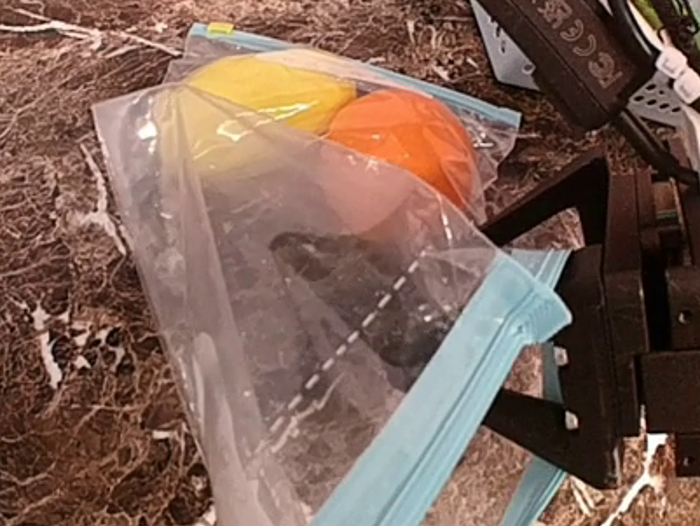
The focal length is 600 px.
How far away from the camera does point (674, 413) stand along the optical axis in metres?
0.132

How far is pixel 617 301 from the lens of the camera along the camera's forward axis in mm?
128

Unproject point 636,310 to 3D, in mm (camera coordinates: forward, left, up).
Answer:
(127, -66, -10)

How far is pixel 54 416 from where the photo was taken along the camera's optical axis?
230 mm

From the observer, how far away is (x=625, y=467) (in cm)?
30.1

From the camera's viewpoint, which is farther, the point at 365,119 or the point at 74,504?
the point at 365,119

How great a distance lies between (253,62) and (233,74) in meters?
0.014

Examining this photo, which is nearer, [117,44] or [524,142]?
[117,44]

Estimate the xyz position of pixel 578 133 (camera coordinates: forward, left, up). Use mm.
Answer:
(403, -164, 93)

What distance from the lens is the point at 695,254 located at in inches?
5.00

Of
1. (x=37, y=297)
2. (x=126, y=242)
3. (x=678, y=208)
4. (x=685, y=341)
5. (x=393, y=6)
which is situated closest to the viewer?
(x=685, y=341)

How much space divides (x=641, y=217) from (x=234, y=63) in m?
0.198

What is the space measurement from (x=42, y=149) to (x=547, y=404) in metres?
0.266

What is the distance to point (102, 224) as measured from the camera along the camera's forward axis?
0.897 feet

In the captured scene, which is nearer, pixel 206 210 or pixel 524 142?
pixel 206 210

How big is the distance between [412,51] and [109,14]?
0.199 metres

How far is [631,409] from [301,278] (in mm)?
181

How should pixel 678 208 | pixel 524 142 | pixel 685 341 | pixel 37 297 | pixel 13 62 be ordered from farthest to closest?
1. pixel 524 142
2. pixel 13 62
3. pixel 37 297
4. pixel 678 208
5. pixel 685 341

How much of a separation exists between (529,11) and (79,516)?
242 millimetres

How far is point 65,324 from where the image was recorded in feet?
0.815

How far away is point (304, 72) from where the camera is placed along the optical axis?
275mm

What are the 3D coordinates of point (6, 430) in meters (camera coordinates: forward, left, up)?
(0.220, 0.147, -0.071)

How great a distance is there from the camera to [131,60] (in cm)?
32.1
